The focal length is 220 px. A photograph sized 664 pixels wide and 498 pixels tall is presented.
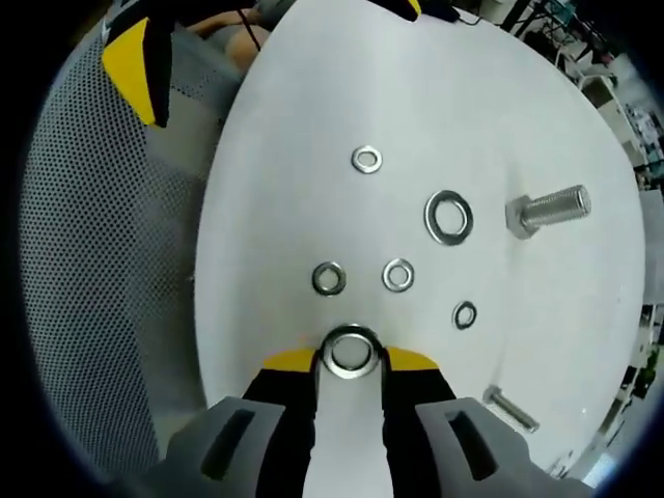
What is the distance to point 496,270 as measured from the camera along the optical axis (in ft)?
0.413

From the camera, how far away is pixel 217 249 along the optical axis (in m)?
0.126

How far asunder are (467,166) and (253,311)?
0.173 metres

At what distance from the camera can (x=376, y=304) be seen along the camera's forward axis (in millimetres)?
125

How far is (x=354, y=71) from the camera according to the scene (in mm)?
132

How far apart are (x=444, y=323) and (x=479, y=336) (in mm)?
34

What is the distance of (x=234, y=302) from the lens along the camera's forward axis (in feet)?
0.410

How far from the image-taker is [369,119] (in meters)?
0.130

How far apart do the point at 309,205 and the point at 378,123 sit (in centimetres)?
7.4

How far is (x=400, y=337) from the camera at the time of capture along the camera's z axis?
0.407 feet

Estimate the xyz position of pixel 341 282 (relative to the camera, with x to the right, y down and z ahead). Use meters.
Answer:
(0.001, 0.017, 0.125)

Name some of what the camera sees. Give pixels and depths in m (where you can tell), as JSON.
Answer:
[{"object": "thin small bolt", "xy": [507, 408]}, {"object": "large upright bolt", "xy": [549, 208]}, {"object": "loose large washer", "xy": [449, 216], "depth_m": 0.127}, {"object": "grey mesh chair", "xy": [103, 259]}]

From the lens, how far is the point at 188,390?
12.2 centimetres

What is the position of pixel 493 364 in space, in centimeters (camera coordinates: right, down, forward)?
(11.7, 8.5, 12.3)

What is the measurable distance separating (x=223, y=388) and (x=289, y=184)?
0.151 m
